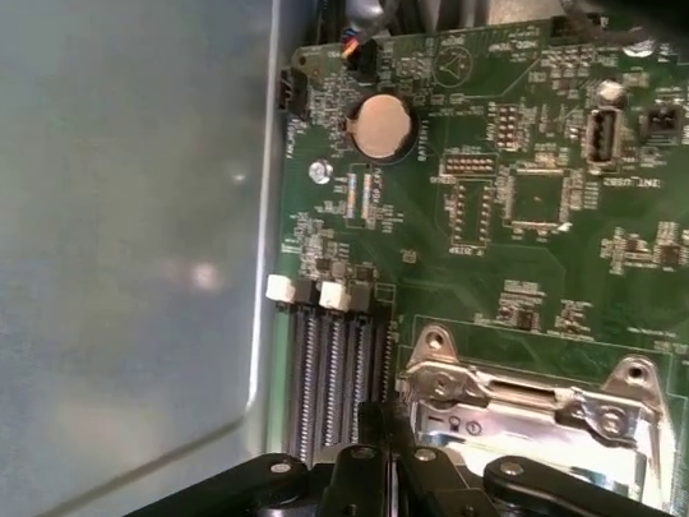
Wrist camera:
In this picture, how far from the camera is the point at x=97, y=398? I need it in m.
Roughly 0.127 meters

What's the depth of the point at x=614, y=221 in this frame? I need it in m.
Roughly 0.134 meters

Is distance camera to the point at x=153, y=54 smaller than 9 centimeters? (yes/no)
No

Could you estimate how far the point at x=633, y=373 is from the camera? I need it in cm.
Roughly 13.3 centimeters

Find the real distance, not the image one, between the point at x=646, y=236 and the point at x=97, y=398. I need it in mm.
Roughly 148 millimeters

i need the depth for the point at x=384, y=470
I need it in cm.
Roughly 10.8 centimeters

